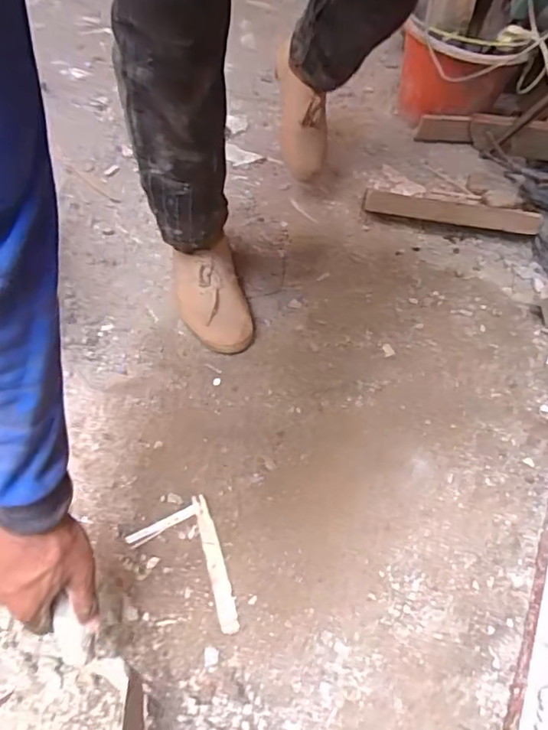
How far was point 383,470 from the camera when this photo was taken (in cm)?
70.5

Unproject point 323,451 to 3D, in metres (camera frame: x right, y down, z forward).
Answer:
(0.064, 0.111, 0.706)

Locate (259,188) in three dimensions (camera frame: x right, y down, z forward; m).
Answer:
(-0.027, -0.338, 1.051)

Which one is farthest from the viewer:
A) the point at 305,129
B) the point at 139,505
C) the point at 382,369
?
the point at 305,129

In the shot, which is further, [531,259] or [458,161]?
[458,161]

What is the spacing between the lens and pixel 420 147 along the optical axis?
3.877 ft

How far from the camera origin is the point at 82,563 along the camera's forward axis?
45.0 cm

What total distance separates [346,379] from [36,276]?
526 millimetres

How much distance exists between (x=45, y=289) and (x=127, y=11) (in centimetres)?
26.5

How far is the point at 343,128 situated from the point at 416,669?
1.11 meters

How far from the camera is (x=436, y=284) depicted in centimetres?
92.6

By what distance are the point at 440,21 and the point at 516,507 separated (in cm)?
92.5

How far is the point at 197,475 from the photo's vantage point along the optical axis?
668 millimetres

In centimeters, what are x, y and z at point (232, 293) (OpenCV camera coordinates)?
(-6.1, -10.5, 80.2)

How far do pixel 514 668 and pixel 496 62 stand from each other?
97.0 cm

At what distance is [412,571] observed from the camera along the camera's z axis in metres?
0.62

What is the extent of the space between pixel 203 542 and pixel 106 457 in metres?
0.16

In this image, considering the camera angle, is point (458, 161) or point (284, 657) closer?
point (284, 657)

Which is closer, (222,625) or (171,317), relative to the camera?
(222,625)

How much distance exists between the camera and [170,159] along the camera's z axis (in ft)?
1.92

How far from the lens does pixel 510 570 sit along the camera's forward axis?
63.6 cm

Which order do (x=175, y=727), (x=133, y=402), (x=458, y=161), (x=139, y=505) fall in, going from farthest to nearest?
(x=458, y=161), (x=133, y=402), (x=139, y=505), (x=175, y=727)

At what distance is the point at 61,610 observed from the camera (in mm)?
464
